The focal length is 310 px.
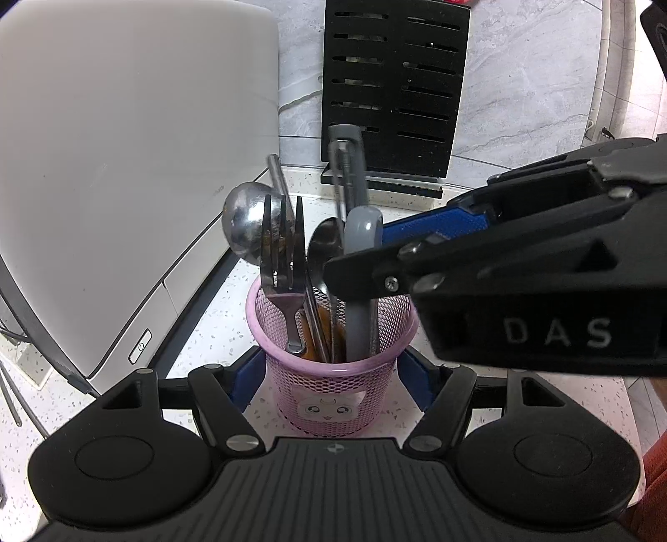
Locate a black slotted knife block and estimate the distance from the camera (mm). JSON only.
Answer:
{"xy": [396, 84], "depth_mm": 295}

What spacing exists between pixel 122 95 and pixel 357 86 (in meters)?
0.261

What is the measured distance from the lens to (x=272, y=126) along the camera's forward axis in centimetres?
36.4

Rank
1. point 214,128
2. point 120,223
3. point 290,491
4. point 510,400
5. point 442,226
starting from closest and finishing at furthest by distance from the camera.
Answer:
point 290,491, point 510,400, point 442,226, point 120,223, point 214,128

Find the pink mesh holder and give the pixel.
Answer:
(333, 375)

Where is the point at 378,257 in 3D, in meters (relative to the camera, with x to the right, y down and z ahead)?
(0.013, -0.007, 0.094)

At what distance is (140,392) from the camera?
0.241 ft

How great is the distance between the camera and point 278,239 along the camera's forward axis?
14.2 cm

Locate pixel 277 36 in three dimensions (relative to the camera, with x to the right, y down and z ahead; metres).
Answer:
(-0.073, -0.302, 0.295)

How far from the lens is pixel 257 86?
289 millimetres

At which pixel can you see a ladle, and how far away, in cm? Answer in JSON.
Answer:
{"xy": [246, 220], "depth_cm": 14.5}

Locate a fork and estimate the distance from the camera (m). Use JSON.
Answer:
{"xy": [283, 259], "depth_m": 0.140}

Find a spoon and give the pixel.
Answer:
(325, 249)

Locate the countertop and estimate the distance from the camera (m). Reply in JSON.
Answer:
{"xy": [217, 316], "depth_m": 0.268}

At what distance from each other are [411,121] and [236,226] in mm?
272

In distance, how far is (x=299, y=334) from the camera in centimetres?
14.4

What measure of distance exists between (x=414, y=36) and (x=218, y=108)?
8.73 inches

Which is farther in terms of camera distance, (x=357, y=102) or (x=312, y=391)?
(x=357, y=102)

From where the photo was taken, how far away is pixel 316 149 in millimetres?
415

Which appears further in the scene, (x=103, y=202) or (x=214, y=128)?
(x=214, y=128)

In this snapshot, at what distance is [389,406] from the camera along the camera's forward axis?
0.687ft

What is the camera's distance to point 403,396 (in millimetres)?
216

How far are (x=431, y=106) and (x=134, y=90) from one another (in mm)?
300
